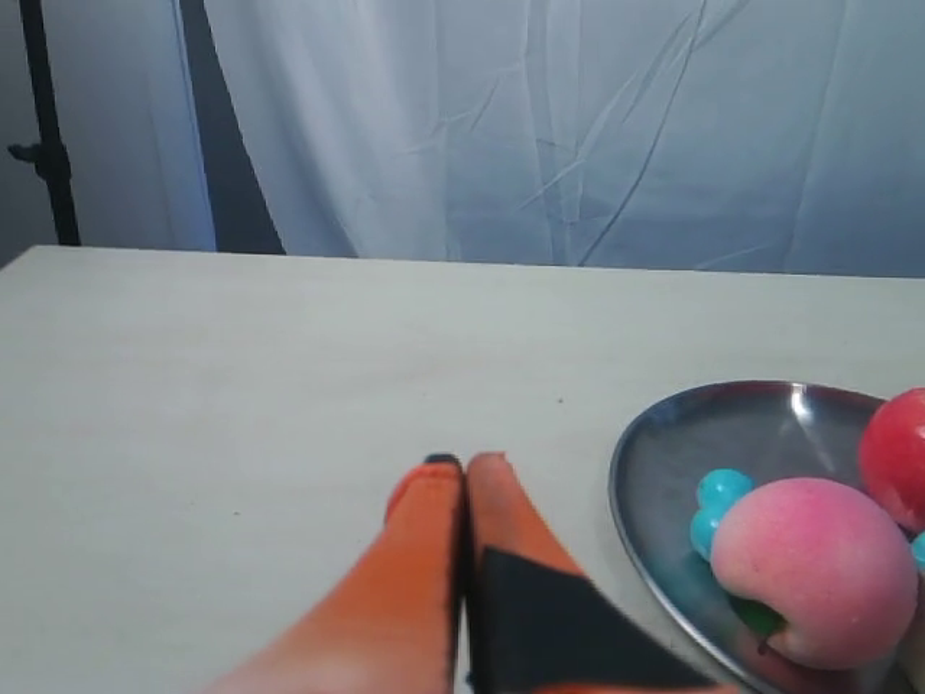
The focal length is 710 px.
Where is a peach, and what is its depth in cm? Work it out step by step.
Pixel: (812, 570)
Edge pixels: (774, 609), (890, 516)
Span in pixels = sqrt((890 - 774)**2 + (609 - 516)**2) = 149 px
True span ~ 6.0 cm
Distance = focal length * true span / span in pixels = 710 * 6.0 / 149 = 28.6 cm
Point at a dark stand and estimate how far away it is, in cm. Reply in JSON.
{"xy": [42, 129], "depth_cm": 58.6}
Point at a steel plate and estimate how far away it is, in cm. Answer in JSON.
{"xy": [649, 448], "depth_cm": 41.3}
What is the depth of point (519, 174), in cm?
80.0
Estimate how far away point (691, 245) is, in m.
0.832
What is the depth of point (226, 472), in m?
0.406
